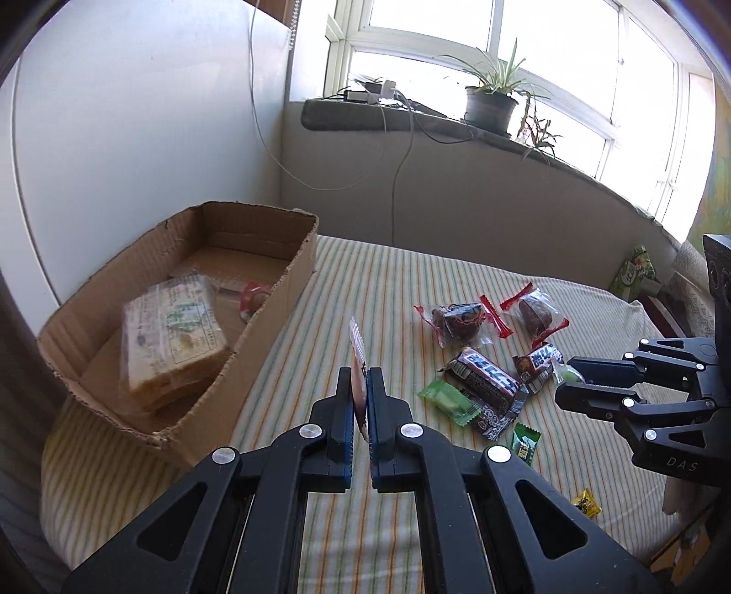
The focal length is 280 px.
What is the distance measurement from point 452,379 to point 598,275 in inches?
36.62

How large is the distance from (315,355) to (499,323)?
17.5 cm

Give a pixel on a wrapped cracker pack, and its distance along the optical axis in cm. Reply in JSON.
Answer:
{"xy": [176, 338], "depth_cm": 16.2}

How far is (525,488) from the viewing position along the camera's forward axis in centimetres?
5.2

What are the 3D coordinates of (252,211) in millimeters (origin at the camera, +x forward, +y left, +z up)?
(292, 122, 105)

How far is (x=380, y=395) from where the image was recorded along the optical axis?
97mm

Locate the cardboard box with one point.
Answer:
[274,315]

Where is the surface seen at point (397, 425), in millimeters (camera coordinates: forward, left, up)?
(83, -12, -38)

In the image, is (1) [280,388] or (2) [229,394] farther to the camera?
(1) [280,388]

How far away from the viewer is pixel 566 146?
42.47 inches

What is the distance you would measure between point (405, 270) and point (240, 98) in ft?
1.317

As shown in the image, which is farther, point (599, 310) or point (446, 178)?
point (446, 178)

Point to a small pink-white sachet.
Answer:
(357, 361)

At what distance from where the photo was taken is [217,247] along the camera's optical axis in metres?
0.320

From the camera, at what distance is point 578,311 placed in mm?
321

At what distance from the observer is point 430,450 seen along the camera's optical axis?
69 mm

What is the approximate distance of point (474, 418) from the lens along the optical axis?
18.2 cm

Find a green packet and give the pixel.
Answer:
[635,270]

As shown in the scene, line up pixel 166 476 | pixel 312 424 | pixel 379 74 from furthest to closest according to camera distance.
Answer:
pixel 379 74 → pixel 166 476 → pixel 312 424

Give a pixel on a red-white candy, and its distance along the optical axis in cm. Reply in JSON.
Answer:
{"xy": [254, 297], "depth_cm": 24.0}

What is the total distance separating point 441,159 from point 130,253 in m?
0.635

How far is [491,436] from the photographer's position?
0.558 feet

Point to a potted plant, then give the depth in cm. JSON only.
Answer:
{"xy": [491, 98], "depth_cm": 49.5}
